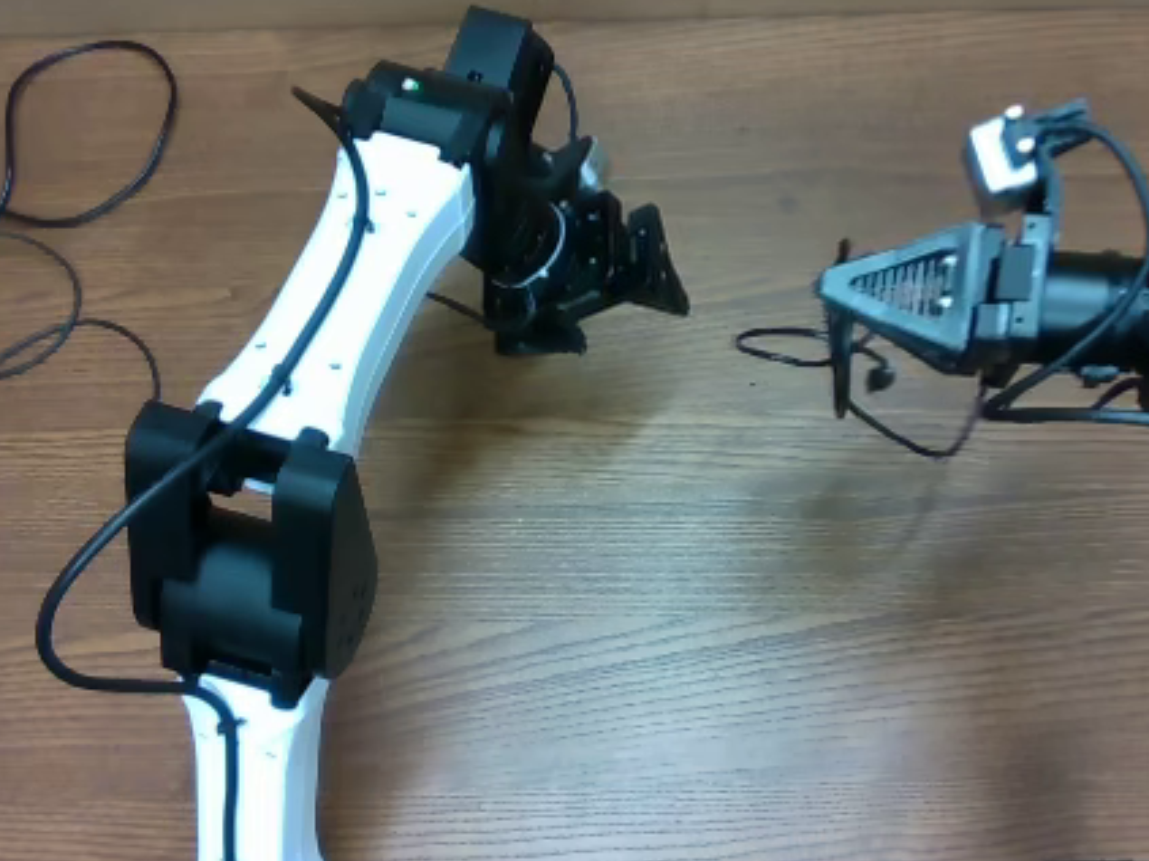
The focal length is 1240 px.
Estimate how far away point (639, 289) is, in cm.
74.6
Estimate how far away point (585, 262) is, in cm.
75.1
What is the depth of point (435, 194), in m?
0.586
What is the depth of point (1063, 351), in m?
0.603
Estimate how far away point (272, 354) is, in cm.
53.0
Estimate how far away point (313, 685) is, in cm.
58.2
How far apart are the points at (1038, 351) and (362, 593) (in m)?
0.345
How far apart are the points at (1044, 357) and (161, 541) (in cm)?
42.1
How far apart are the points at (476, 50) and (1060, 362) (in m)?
0.354
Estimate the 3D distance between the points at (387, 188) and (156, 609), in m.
0.219
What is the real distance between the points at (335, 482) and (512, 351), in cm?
32.6
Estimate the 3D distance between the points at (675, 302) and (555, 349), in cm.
9.2
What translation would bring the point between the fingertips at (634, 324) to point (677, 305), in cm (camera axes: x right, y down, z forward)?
2.7, -0.7, -4.8
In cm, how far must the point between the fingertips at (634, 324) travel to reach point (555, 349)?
5.7
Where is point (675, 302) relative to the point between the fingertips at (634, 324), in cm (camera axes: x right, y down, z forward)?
2.5, -0.9, -5.2
